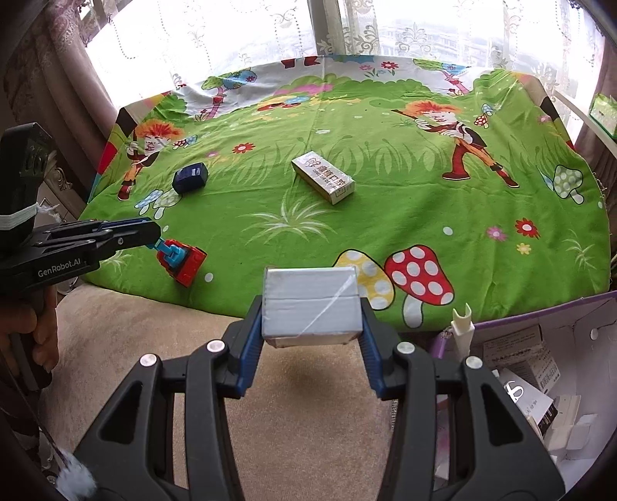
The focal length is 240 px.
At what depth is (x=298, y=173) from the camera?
27.4 cm

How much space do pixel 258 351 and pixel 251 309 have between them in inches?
0.81

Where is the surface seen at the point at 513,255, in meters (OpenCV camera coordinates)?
(0.189, 0.015, 0.164)

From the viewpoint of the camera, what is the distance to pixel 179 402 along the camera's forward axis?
0.316ft

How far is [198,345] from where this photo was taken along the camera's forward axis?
0.441 feet

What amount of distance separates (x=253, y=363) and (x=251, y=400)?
4.7 cm

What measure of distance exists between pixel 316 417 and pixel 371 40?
0.709 meters

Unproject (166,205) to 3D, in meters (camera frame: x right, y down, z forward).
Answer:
(-0.209, -0.049, 0.291)

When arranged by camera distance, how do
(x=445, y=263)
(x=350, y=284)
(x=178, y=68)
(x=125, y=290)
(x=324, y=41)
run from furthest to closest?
(x=178, y=68)
(x=324, y=41)
(x=125, y=290)
(x=445, y=263)
(x=350, y=284)

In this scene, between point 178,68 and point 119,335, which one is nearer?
point 119,335

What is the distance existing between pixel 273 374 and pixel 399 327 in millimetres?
96

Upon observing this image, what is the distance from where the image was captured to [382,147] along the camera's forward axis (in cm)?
28.7

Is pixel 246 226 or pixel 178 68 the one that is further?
pixel 178 68

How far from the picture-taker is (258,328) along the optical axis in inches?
3.76

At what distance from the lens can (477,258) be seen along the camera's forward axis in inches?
6.76

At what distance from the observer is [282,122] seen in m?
0.382

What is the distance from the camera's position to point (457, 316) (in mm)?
123
